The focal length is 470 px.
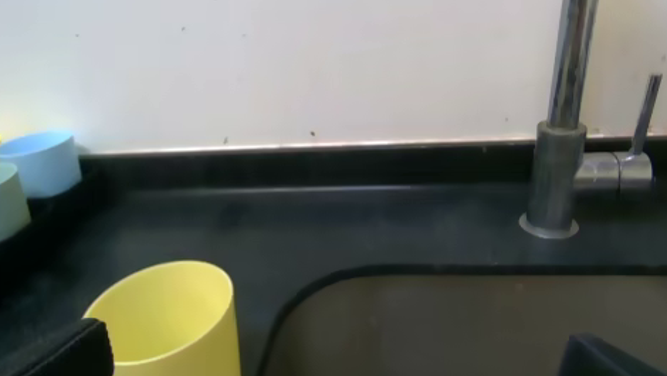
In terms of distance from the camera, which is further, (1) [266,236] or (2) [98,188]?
(2) [98,188]

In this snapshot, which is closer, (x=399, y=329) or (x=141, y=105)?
(x=399, y=329)

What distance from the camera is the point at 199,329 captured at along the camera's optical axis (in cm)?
26.9

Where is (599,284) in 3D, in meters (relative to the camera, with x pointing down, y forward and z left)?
(0.074, 0.350, -0.203)

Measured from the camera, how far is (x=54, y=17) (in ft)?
1.555

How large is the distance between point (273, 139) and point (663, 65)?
0.389m

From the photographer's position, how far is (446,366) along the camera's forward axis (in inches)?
11.62

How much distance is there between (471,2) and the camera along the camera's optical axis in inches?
16.46

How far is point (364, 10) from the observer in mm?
433

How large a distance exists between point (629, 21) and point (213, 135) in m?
0.423

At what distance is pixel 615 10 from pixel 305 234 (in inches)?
13.72

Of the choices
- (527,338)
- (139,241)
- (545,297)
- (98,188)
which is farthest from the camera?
(98,188)

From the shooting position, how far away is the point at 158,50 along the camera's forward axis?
476 millimetres

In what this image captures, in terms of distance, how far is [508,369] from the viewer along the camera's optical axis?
0.290 m

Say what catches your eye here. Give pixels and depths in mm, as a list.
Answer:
- faucet (569, 88): 345 mm

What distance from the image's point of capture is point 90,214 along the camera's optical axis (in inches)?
19.73

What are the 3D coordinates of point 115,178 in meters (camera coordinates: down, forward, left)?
(-0.011, 0.536, 0.250)

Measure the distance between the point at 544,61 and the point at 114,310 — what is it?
40.9 cm
